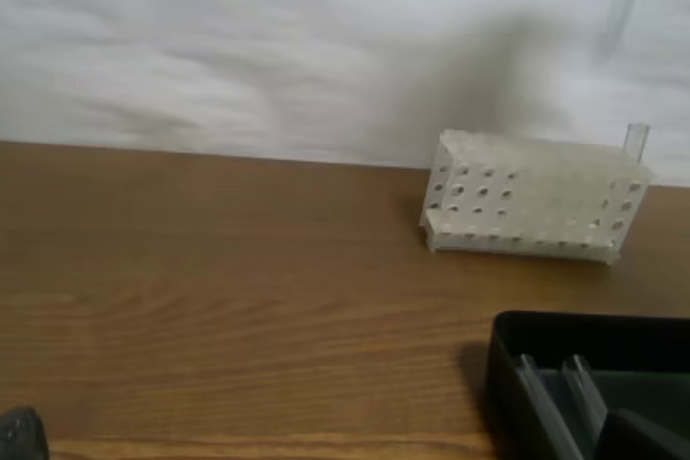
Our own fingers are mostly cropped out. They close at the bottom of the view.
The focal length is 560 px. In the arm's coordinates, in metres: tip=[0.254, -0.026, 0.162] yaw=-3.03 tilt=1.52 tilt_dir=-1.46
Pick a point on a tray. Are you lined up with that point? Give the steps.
Tray: at (676, 348)
Spot straight below the gripper: below the picture
Error right in the picture ≈ 0.256 m
Error up in the picture ≈ 0.234 m
Picture right, in the arm's axes = (cos(yaw), sin(yaw)) = (cos(-3.03), sin(-3.03)) = (-0.994, -0.111)
Picture up, in the arm's axes = (-sin(yaw), cos(yaw)) = (0.111, -0.994)
Move = error right · picture right + error up · picture up = 0.256 · (-0.994, -0.111) + 0.234 · (0.111, -0.994) = (-0.228, -0.261) m
New position = tip + move = (0.254, -0.026) + (-0.228, -0.261) = (0.026, -0.287) m
Distance to move = √((-0.228)² + (-0.261)²) = 0.347 m
Lined up (within 0.02 m)? 0.347 ≥ 0.02, so no
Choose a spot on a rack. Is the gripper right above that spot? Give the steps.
Rack: at (534, 197)
Spot straight below the gripper: below the picture
Error right in the picture ≈ 0.189 m
Error up in the picture ≈ 0.377 m
Picture right, in the arm's axes = (cos(yaw), sin(yaw)) = (cos(-3.03), sin(-3.03)) = (-0.994, -0.111)
Picture up, in the arm's axes = (-sin(yaw), cos(yaw)) = (0.111, -0.994)
Move = error right · picture right + error up · picture up = 0.189 · (-0.994, -0.111) + 0.377 · (0.111, -0.994) = (-0.146, -0.396) m
New position = tip + move = (0.254, -0.026) + (-0.146, -0.396) = (0.108, -0.422) m
Distance to move = √((-0.146)² + (-0.396)²) = 0.422 m
Lined up (within 0.02 m)? 0.422 ≥ 0.02, so no
